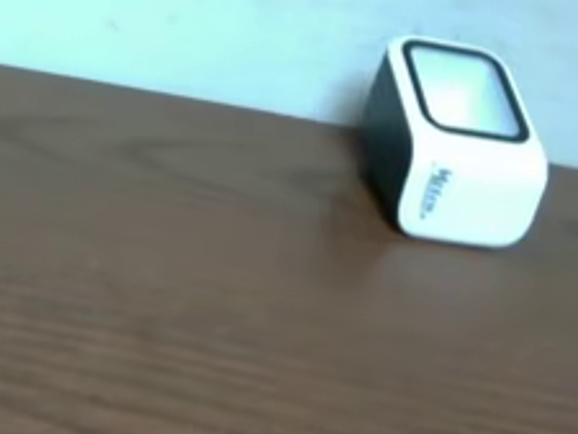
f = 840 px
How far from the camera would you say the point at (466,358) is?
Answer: roughly 43.6 centimeters
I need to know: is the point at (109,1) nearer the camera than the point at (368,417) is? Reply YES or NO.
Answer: NO
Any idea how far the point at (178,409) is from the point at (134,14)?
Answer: roughly 33.7 centimeters
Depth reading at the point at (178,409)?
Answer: roughly 34.0 centimeters
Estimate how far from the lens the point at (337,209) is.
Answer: roughly 52.9 centimeters
